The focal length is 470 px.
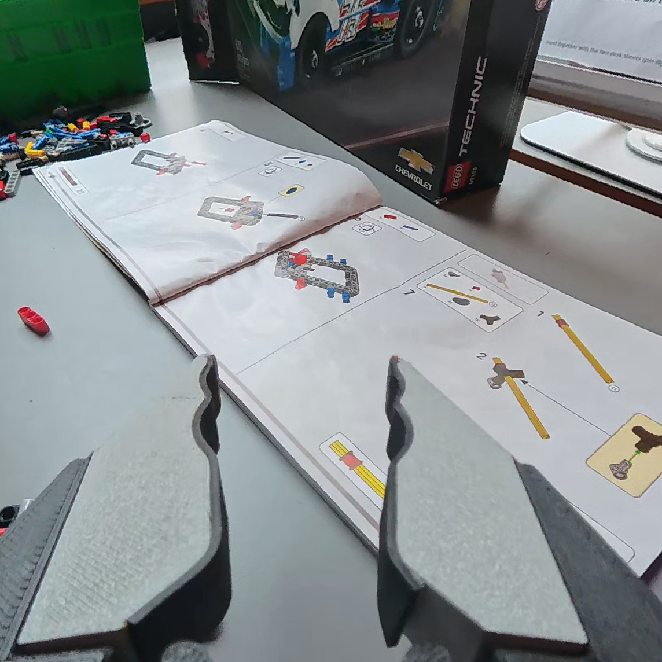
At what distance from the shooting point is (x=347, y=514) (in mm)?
179

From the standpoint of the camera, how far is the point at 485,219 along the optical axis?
1.204 feet

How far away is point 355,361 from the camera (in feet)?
0.810

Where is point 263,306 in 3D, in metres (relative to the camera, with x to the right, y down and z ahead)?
(-0.042, -0.011, 0.283)

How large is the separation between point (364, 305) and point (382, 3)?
234 millimetres

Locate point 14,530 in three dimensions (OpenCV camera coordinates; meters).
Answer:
(-0.052, 0.033, 0.069)

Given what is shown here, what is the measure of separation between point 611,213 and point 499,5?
6.26 inches

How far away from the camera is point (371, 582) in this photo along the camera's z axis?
16.3cm

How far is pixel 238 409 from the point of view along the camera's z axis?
22.9 cm

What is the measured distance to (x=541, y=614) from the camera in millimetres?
61

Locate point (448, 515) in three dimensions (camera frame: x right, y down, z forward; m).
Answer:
(0.020, 0.033, 0.078)

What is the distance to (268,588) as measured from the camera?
0.525 ft

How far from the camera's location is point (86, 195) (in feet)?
1.341

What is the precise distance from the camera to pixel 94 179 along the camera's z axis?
432 millimetres

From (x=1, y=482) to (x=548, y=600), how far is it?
226mm
